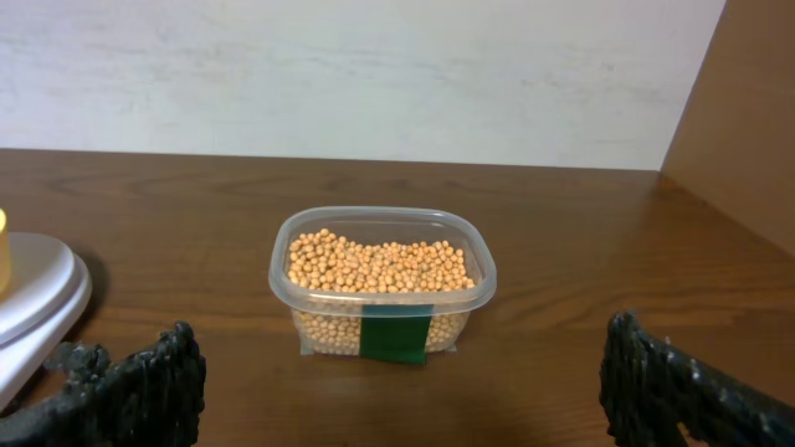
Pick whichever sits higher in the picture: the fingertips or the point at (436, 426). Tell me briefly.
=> The fingertips are higher in the picture.
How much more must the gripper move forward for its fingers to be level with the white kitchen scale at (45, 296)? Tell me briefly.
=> Still 15.6 cm.
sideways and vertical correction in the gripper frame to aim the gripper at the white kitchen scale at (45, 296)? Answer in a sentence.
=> The gripper should go 24.2 cm to the left and 9.1 cm down.
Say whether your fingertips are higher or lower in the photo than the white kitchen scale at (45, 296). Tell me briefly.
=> In the photo, the fingertips appear lower than the white kitchen scale at (45, 296).
